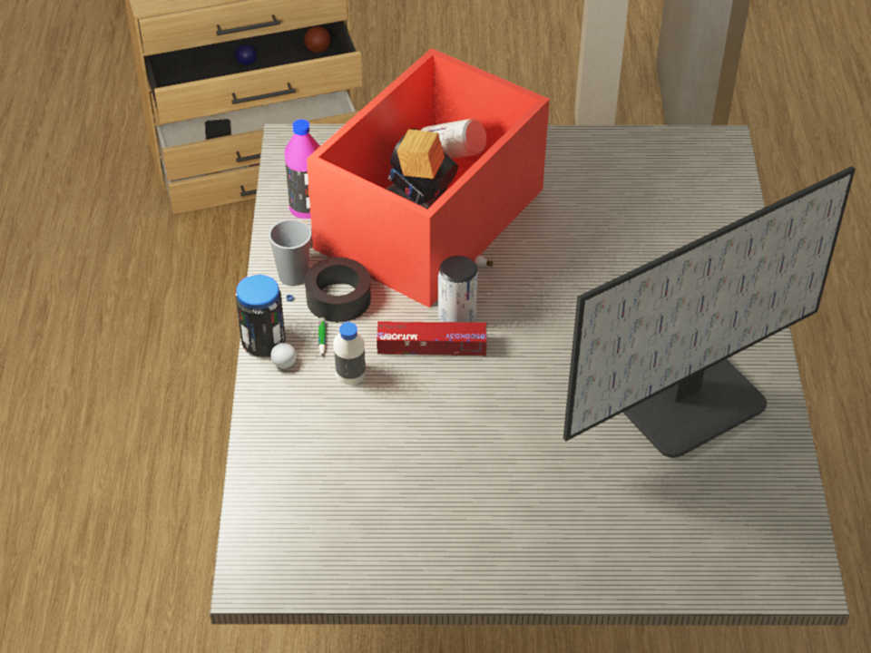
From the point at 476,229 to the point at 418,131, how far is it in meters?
0.202

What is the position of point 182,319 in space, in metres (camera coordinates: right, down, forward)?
(-0.617, -0.017, 3.886)

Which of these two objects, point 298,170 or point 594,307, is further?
point 298,170

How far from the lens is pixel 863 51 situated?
15.167ft

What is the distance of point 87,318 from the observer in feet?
12.752

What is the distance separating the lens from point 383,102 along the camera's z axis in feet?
9.446

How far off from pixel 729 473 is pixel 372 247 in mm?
737

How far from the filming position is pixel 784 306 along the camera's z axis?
263.8cm

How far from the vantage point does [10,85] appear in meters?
4.496

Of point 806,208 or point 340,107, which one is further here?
point 340,107

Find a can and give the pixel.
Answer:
(461, 137)

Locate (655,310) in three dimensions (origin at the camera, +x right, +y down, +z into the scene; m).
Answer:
(0.334, -0.024, 2.419)

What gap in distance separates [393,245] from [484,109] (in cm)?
37.1

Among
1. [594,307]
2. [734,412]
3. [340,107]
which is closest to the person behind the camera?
[594,307]

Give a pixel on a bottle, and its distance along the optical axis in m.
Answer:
[299, 169], 2.886 m

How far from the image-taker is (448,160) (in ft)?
9.497

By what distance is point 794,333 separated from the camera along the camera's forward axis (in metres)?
3.866

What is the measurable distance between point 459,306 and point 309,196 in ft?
1.113

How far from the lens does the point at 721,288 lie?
248.8 centimetres
